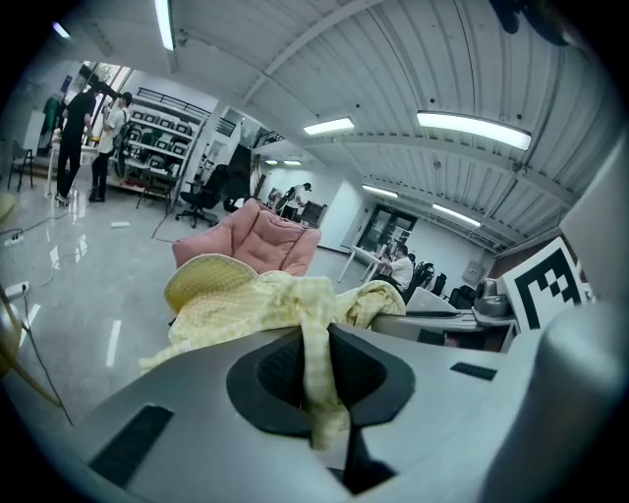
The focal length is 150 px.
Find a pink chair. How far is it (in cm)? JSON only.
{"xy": [251, 239], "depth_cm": 100.2}
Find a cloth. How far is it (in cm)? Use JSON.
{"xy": [313, 363], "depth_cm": 8.3}
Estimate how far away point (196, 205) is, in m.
2.051
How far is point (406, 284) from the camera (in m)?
2.178
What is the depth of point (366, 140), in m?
2.418
